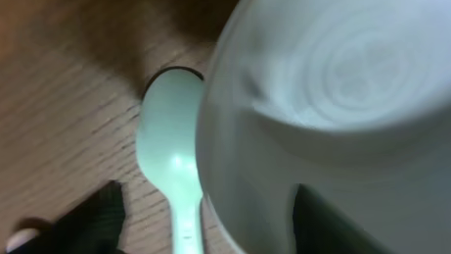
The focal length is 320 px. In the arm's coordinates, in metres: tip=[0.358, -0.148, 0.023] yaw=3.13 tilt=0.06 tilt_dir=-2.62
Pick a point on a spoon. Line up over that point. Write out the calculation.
Spoon: at (166, 126)
Going straight down, the gripper lands at: (200, 157)
Error right in the picture ≈ -0.012 m
Error up in the picture ≈ 0.013 m
Picture right, in the arm's axes = (cos(yaw), sin(yaw)) = (cos(3.13), sin(3.13)) = (-1.000, 0.012)
Picture up, in the arm's axes = (-sin(yaw), cos(yaw)) = (-0.012, -1.000)
Move = error right · picture right + error up · picture up = -0.012 · (-1.000, 0.012) + 0.013 · (-0.012, -1.000) = (0.012, -0.013) m
Goal = tip + move = (0.358, -0.148) + (0.012, -0.013) = (0.370, -0.161) m
Distance to move = √(0.012² + (-0.013)²) = 0.018 m
Lined up to begin with (within 0.02 m)? 0.018 < 0.02, so yes
